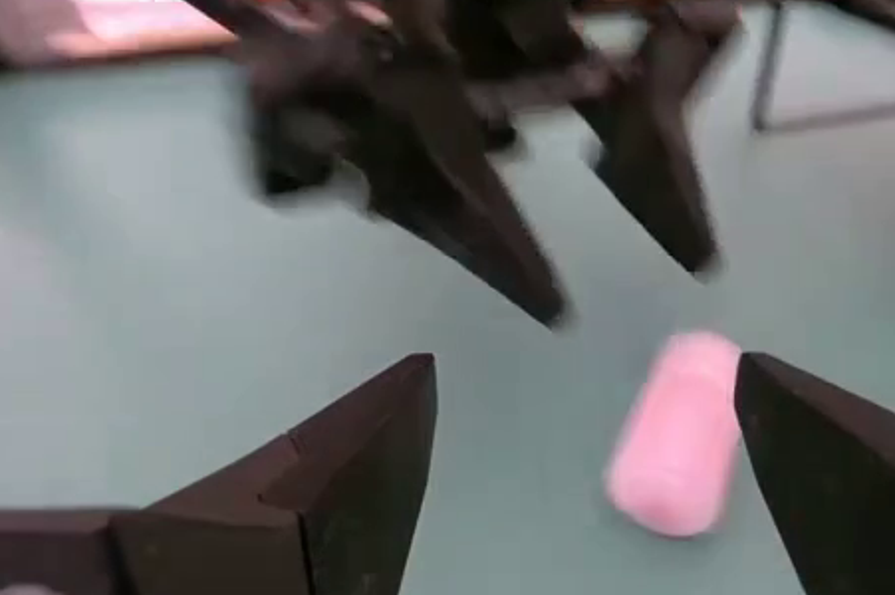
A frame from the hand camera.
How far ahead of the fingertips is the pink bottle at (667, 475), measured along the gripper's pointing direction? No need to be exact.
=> 5 centimetres
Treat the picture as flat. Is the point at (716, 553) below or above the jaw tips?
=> below
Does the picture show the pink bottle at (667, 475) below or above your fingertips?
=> below
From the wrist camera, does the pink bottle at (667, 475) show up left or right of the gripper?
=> right
